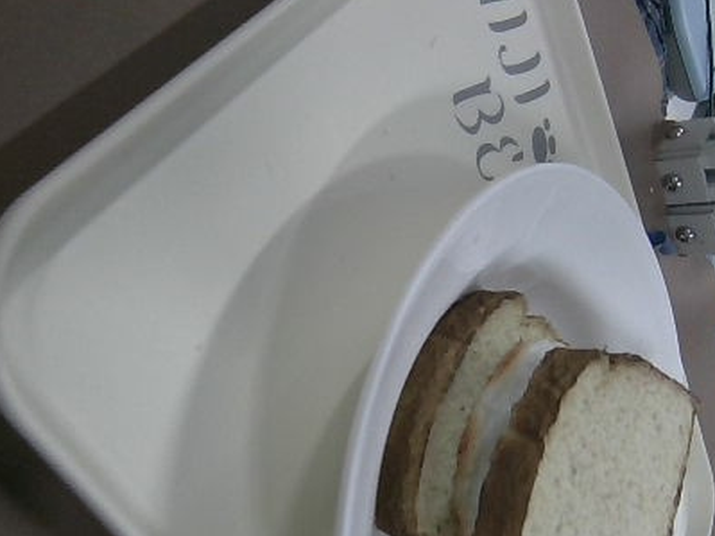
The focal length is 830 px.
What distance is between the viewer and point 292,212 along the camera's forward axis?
9.32 inches

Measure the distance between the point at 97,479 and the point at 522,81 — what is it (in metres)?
0.227

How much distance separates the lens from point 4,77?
0.174 m

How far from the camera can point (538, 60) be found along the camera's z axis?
0.344 meters

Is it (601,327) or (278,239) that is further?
(601,327)

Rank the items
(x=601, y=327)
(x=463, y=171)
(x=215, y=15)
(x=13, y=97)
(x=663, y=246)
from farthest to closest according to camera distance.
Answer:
(x=663, y=246), (x=601, y=327), (x=463, y=171), (x=215, y=15), (x=13, y=97)

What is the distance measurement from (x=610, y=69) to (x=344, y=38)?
0.189 meters

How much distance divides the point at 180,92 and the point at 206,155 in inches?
0.89

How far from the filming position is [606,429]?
0.870 ft

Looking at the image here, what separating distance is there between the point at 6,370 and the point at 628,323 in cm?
28.1

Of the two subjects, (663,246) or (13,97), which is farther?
(663,246)

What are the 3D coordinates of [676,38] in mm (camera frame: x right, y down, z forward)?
(251, -180, 668)

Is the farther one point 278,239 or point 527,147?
point 527,147

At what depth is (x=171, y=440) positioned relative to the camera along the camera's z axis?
0.202 metres

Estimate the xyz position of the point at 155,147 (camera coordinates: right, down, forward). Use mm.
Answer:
(-48, -28, 201)

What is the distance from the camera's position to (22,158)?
0.580 feet

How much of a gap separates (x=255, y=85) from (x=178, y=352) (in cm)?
7.4

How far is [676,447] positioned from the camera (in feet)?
0.976

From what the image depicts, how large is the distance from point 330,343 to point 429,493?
5.5 cm

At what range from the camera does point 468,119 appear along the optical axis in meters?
0.305

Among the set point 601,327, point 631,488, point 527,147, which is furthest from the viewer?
point 601,327

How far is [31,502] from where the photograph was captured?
0.176 meters

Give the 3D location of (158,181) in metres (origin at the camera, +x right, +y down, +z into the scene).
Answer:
(-0.048, -0.020, 0.202)
